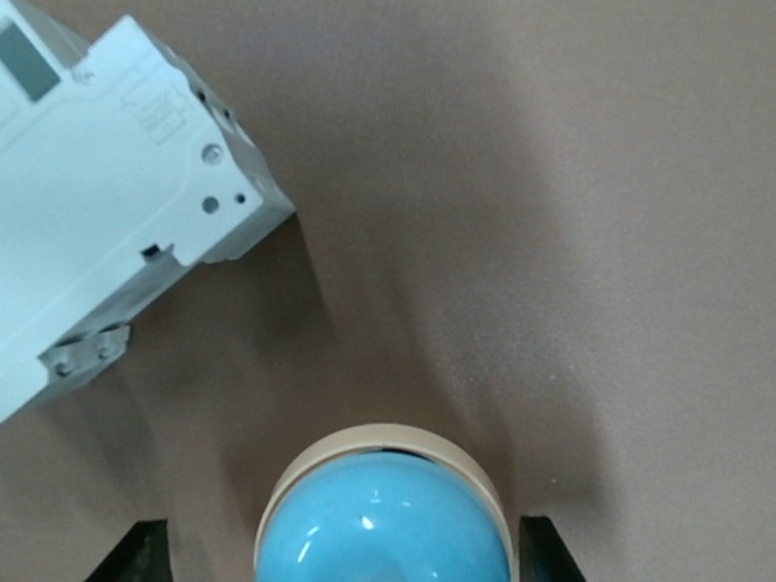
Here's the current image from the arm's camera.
Question: wrist camera: gripper needs up or down to point at the white breaker?
1. up 2. down
Answer: 1

Question: Left or right: where is the white breaker relative to the jaws?
1. left 2. right
Answer: 1

Question: what is distance of the white breaker to the camera
1. 0.061 m 2. 0.033 m 3. 0.018 m 4. 0.112 m
Answer: 4

